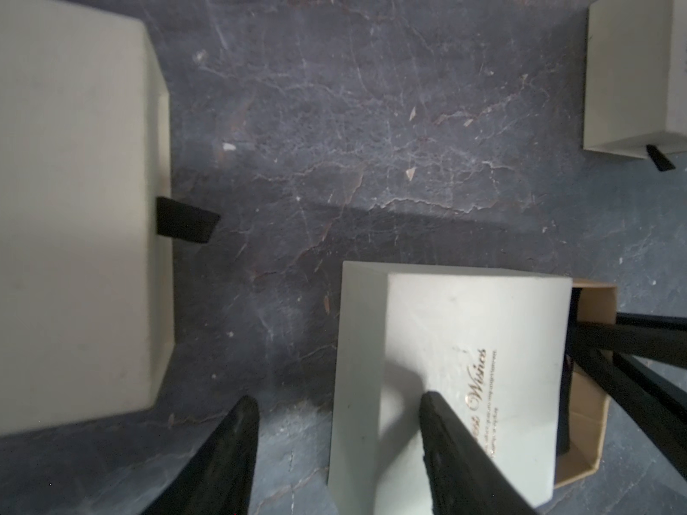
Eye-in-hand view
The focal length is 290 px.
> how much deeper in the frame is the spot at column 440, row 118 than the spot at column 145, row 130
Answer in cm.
7.5
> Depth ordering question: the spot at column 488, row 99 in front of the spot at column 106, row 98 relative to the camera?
No
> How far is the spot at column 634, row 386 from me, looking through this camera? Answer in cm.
13.9
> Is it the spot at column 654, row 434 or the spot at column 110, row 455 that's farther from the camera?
spot at column 654, row 434
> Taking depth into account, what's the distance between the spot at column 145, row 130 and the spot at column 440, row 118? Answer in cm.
12.0
